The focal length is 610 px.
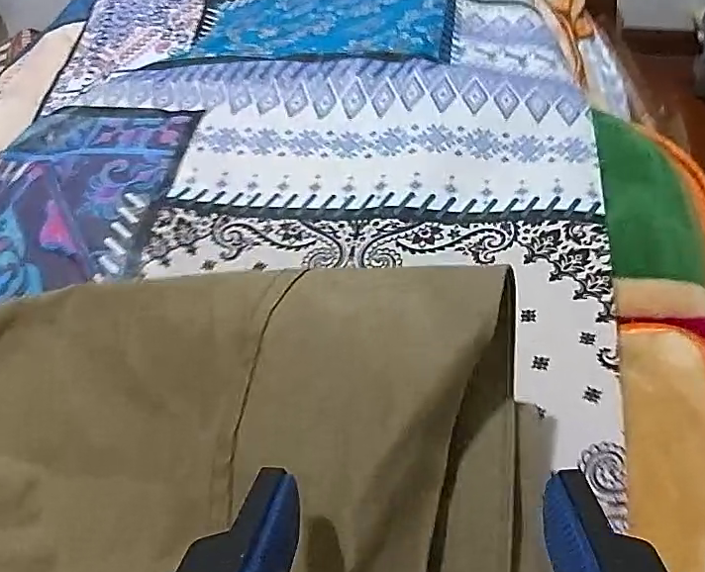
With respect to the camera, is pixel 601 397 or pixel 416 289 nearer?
pixel 416 289

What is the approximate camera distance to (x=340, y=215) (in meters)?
0.302

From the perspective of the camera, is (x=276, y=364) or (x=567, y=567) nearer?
(x=567, y=567)

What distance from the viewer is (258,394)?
0.166 m

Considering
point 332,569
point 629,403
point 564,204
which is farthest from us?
point 564,204

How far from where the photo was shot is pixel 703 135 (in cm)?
112.3

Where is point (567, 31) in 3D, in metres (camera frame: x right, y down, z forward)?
(0.189, -0.237, 0.500)

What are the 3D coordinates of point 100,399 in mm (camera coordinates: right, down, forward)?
(-82, 35, 185)

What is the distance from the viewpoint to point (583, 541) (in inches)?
3.35

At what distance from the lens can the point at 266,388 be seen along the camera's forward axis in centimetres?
16.6

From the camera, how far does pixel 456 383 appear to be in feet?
0.520

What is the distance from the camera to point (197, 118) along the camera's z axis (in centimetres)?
34.7

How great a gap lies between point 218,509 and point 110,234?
0.197 meters

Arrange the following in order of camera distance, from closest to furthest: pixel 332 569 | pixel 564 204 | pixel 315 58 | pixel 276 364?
pixel 332 569 → pixel 276 364 → pixel 564 204 → pixel 315 58

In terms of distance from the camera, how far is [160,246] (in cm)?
30.1

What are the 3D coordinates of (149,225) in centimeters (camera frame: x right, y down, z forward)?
(-10.7, -3.3, 30.8)

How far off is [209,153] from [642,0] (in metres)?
1.447

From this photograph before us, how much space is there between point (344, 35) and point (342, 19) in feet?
0.111

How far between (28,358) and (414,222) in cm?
18.2

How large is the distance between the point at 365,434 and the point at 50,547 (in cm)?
10.6

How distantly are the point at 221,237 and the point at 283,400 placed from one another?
0.522 feet

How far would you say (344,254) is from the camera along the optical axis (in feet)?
0.946

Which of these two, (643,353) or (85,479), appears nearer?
(85,479)
